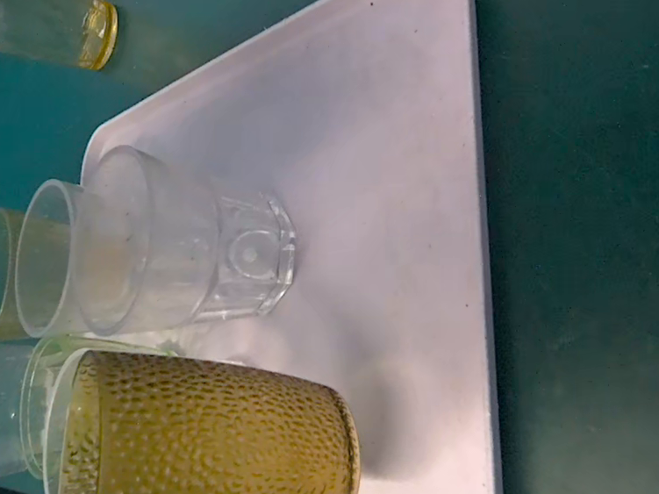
Question: Distance of the lilac tray at column 397, row 189 from the lens (inches)? Number only.
Answer: 10.9

Question: Distance of the spot at pixel column 316, row 188 from the lens (inches)? Number only.
Answer: 12.4

Question: Distance of the spot at pixel column 35, row 82 from the lens (inches)? Number only.
Answer: 26.4

Question: Distance of the spot at pixel column 175, row 60 from the lens (inches)? Number only.
Answer: 17.4

Question: Distance of the spot at pixel column 356, row 89 from the lens (inches)? Number only.
Answer: 11.8

Question: Distance of the spot at pixel column 342, row 150 from the lens (inches)? Number only.
Answer: 12.0

Question: What is the distance between the spot at pixel column 644, row 303 and the lilac tray at column 397, row 189, measured point to point (inches)? Number only.
Answer: 4.5

